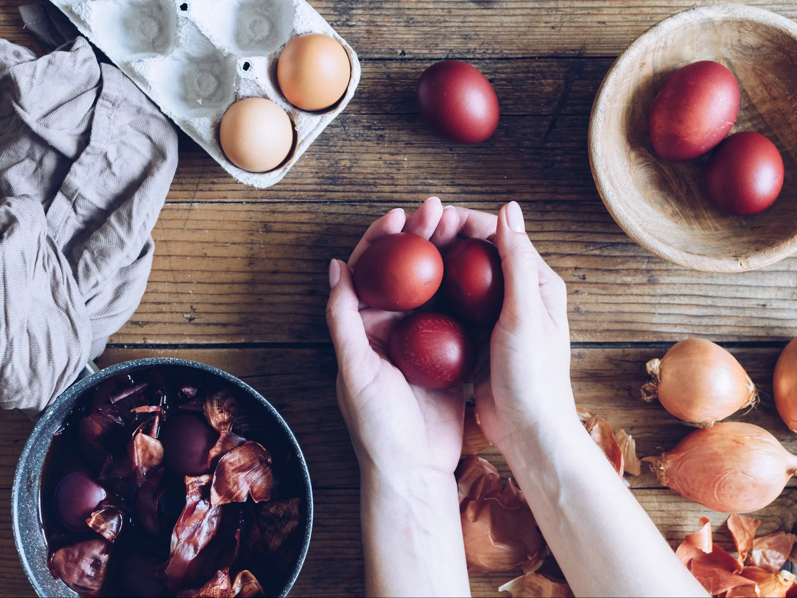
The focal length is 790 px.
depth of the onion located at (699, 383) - 478 mm
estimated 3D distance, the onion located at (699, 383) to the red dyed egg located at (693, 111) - 162 mm
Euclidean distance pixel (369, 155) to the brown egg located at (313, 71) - 70 mm
